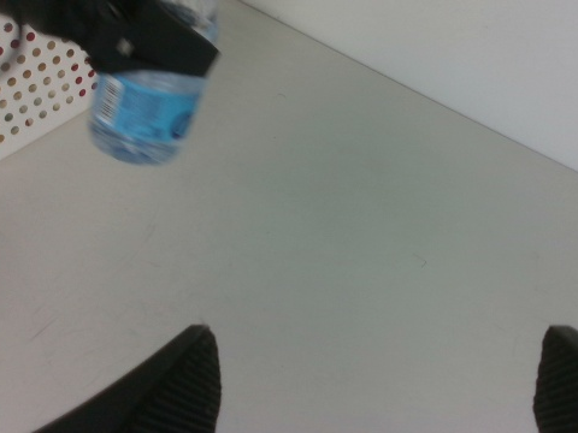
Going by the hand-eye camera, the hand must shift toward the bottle up.
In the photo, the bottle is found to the left of the gripper.
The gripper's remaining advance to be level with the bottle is 22.8 cm.
